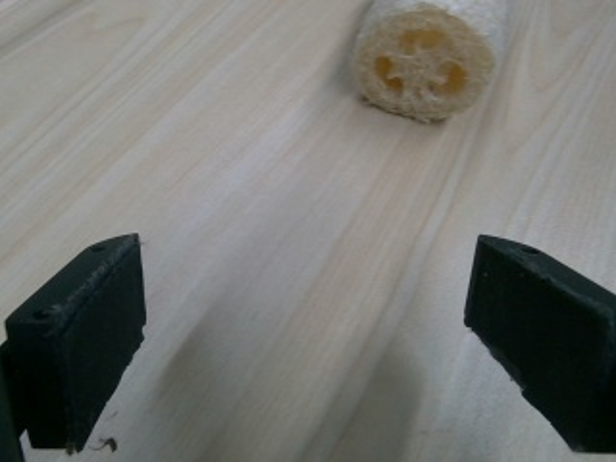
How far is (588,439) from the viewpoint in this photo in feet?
0.231

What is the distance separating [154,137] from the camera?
0.151m

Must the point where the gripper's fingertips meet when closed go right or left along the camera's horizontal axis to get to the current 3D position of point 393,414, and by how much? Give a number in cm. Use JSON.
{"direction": "right", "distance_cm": 2.3}

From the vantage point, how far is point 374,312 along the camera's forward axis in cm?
12.7

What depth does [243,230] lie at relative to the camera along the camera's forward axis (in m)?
0.136

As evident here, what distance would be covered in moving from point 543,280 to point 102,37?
19.0 centimetres

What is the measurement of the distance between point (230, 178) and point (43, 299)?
0.090 m

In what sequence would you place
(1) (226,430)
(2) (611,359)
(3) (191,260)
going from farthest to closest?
(3) (191,260)
(1) (226,430)
(2) (611,359)

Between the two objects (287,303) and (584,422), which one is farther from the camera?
(287,303)

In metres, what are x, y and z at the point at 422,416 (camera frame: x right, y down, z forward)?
(0.030, 0.050, 0.114)

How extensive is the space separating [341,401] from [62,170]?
0.395ft

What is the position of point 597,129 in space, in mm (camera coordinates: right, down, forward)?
(113, -40, 174)

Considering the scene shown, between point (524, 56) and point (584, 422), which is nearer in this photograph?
point (584, 422)

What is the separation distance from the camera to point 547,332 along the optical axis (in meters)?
0.077

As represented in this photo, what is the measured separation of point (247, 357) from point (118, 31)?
15.5 centimetres

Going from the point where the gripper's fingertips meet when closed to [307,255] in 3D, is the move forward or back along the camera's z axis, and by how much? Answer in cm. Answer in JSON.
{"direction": "forward", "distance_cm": 2.1}

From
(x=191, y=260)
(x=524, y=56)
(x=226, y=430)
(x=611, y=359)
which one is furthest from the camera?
(x=524, y=56)

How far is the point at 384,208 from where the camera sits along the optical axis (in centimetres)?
14.6

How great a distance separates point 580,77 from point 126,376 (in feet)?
0.695

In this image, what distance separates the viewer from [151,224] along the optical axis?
0.439 feet

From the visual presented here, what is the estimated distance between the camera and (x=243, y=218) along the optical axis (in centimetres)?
13.8

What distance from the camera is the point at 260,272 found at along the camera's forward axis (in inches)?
5.11

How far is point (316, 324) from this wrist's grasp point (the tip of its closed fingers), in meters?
0.024

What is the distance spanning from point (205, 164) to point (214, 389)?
7.7 cm

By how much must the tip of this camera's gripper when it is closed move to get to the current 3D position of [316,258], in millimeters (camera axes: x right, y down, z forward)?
(3, 2, 21)

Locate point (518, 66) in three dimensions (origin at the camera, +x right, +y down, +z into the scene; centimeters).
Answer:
(9.1, -7.2, 19.0)
